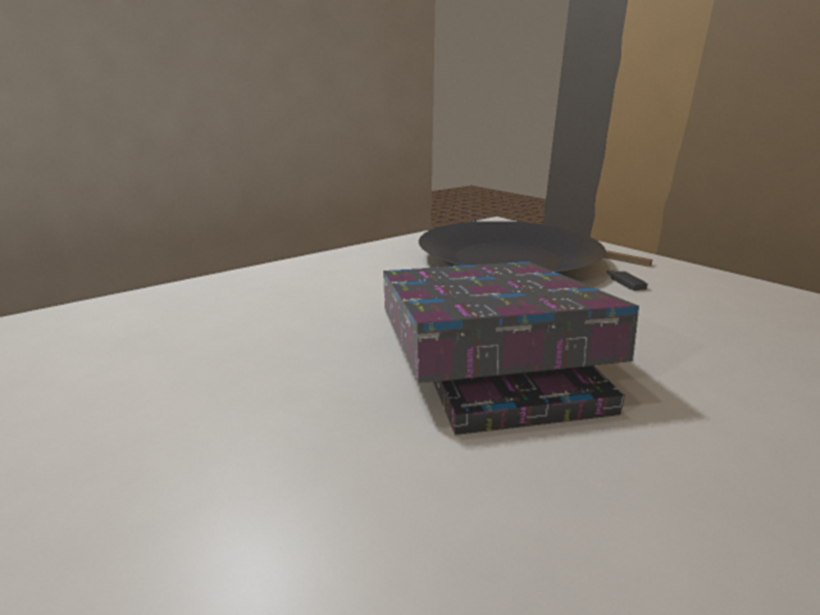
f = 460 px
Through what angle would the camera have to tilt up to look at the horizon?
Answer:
24°
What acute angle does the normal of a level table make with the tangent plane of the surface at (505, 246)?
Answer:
88°
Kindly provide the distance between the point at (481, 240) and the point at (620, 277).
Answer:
20 cm
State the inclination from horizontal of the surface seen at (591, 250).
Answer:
26°
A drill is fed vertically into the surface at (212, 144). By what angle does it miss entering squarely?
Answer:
90°
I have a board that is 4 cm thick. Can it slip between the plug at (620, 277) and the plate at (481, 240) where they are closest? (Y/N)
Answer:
N
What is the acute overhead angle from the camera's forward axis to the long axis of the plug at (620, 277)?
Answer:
13°
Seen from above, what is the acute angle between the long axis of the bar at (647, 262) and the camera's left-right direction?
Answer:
42°
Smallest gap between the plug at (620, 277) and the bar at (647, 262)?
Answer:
5 cm
